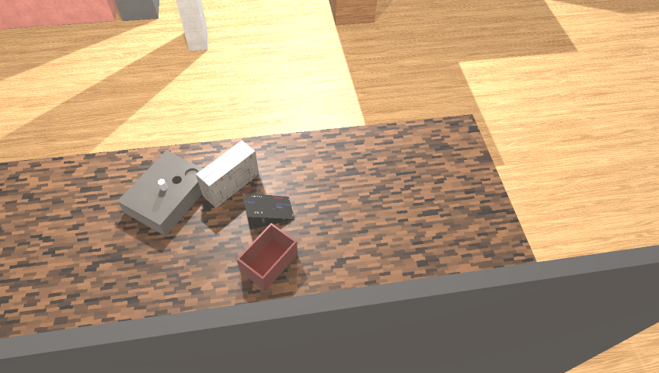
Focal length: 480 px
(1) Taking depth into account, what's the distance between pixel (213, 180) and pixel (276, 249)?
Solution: 215 mm
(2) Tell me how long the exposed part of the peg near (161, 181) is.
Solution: 26 mm
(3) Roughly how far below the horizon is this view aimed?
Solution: 56°
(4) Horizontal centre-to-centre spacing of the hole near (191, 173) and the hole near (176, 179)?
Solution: 38 mm
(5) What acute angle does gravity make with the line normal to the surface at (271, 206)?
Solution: 29°
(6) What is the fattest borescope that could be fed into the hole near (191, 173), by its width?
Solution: 33 mm
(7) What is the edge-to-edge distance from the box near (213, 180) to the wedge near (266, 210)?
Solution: 47 mm
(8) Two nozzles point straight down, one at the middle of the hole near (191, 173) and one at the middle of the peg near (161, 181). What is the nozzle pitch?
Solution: 72 mm
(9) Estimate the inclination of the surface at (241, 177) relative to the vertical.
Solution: 0°
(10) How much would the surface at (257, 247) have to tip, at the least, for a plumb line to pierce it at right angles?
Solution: 89°
